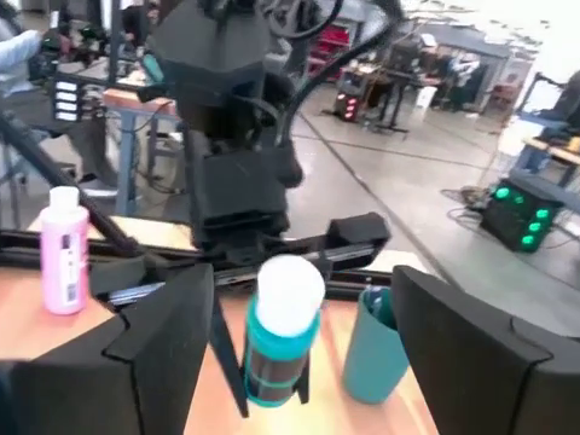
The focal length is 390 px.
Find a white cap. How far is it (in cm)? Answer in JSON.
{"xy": [291, 284], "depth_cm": 16.0}
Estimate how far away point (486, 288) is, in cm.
253.7
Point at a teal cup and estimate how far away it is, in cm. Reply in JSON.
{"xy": [377, 361], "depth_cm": 43.6}
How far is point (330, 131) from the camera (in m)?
5.404
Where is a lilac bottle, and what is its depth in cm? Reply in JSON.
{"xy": [63, 216], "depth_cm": 44.6}
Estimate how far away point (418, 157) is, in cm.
518.4
